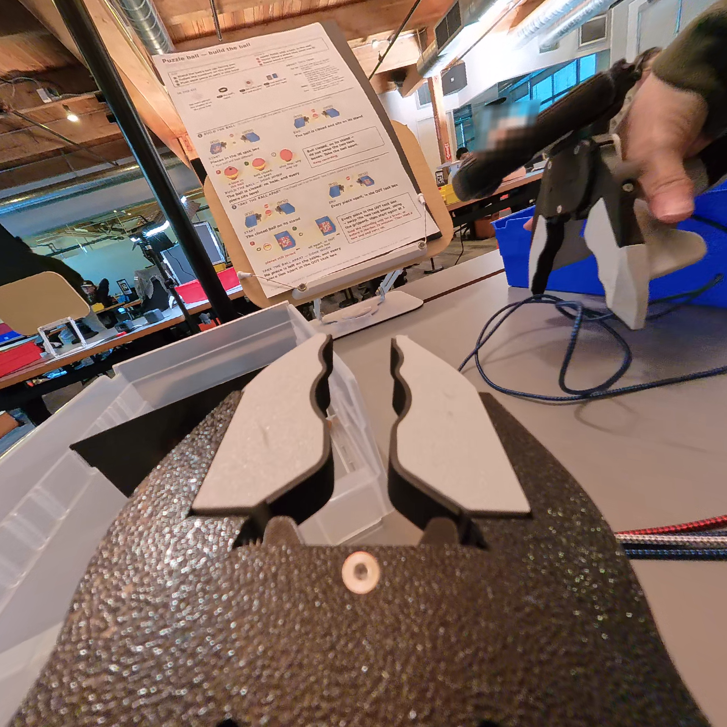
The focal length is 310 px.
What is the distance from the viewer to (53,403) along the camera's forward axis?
2030 millimetres

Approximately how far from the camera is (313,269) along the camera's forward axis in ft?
1.427

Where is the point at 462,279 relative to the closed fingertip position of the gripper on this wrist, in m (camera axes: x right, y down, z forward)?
(0.198, -0.157, 0.466)

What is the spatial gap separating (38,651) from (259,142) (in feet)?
1.836

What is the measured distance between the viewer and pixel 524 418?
0.759 feet

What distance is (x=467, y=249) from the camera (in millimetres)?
4271

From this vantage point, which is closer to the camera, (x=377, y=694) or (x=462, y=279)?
(x=377, y=694)

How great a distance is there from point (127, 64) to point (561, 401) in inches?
196.42

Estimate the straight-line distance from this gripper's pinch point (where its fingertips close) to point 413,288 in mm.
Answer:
547

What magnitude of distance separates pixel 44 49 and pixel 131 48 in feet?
4.418

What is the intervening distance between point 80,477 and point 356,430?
0.221 m

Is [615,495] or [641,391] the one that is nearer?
[615,495]

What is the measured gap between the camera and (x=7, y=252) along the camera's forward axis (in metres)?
1.303

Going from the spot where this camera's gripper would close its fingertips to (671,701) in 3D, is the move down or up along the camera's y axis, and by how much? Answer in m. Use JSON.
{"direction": "down", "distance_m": 0.055}

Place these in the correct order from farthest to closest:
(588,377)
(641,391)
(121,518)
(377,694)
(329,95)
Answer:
(329,95)
(588,377)
(641,391)
(121,518)
(377,694)

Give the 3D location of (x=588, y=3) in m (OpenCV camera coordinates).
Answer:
(3.580, -5.718, 4.851)

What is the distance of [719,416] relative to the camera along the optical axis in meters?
0.185

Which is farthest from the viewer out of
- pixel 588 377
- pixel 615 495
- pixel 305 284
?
pixel 305 284

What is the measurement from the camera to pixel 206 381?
384mm

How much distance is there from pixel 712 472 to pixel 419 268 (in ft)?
14.054

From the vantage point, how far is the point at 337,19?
4.231 m

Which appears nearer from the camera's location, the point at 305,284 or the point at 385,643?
the point at 385,643

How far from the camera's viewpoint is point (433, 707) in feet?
0.121

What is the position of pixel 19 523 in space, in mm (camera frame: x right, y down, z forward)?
(-201, 94, 178)

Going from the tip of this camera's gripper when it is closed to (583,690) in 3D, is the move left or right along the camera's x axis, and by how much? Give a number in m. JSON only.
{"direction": "right", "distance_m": 0.028}

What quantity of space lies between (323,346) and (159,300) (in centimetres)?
323.9

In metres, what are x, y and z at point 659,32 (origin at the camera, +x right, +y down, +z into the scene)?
(4.713, -5.280, 4.864)
